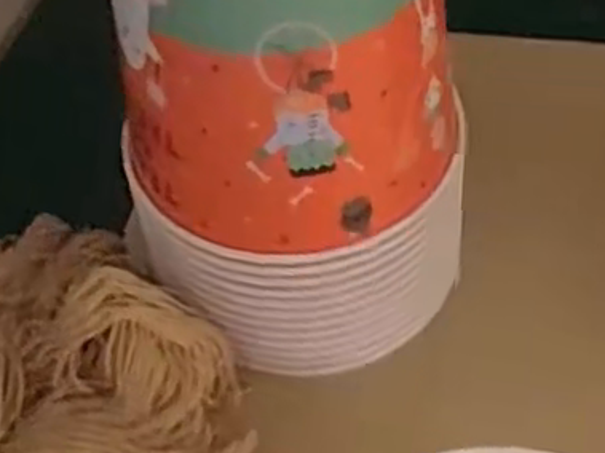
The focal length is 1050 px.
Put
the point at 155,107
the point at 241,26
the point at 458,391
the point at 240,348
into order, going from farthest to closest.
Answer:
1. the point at 458,391
2. the point at 240,348
3. the point at 155,107
4. the point at 241,26

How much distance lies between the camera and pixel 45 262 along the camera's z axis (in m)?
0.523

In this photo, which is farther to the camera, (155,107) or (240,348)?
(240,348)

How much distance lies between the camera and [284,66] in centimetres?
38.6

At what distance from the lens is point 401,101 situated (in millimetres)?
420

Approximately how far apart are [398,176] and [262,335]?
4.10 inches

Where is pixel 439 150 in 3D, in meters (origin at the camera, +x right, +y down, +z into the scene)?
(0.060, -0.033, 0.457)

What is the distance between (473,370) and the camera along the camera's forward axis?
651 mm

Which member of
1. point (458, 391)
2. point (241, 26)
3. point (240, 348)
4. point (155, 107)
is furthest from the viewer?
point (458, 391)

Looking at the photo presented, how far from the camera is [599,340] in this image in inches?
25.18

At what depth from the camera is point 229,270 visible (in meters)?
0.470

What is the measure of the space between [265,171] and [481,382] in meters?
0.290

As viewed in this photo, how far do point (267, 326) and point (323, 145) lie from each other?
4.43 inches

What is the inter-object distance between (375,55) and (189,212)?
0.113m

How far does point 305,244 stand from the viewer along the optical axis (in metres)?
0.443

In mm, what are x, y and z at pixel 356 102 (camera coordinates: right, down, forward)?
(21, -48, 403)

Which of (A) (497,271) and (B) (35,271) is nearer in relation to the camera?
(B) (35,271)

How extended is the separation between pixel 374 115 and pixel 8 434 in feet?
0.684

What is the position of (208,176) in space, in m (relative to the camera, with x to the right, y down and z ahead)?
(-0.039, -0.021, 0.438)

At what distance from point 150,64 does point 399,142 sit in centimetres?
10.6

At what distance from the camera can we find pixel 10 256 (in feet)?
1.706

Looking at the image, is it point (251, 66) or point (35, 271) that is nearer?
point (251, 66)

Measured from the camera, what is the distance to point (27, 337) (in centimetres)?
47.6
